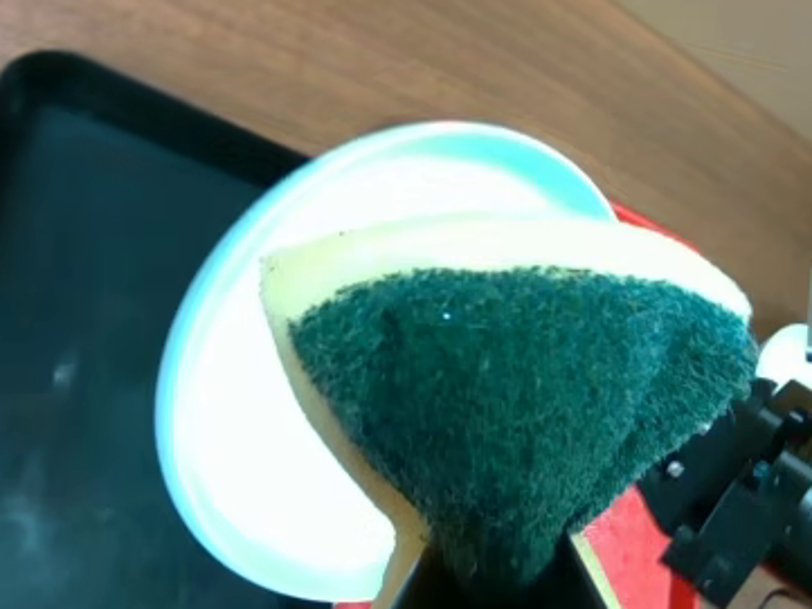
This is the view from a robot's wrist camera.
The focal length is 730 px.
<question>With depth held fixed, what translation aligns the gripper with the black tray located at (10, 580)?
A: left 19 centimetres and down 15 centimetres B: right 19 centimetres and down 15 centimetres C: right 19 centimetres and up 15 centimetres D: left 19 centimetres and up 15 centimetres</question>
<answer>A</answer>
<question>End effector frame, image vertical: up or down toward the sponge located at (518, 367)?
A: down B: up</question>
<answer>B</answer>
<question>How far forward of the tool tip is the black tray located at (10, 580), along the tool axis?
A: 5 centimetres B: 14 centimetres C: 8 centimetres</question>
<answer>B</answer>
